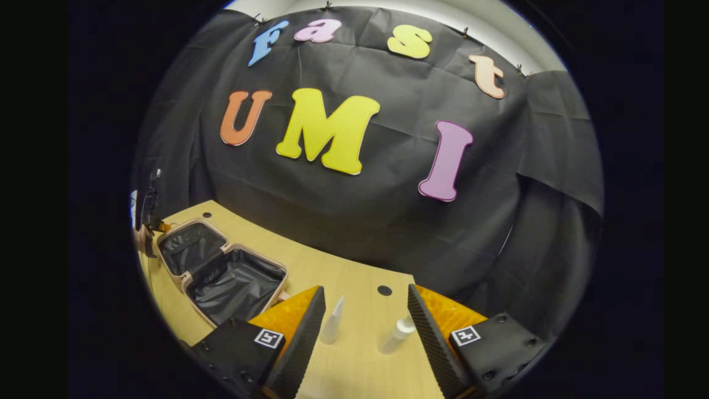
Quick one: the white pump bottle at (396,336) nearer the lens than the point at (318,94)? Yes
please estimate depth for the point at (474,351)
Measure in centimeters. 4.6 centimeters
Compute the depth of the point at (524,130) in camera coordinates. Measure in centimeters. 62.1 centimeters
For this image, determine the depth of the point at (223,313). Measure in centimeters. 32.6 centimeters
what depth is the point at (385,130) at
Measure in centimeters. 70.6 centimeters
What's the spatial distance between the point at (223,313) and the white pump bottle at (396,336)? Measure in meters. 0.404 meters
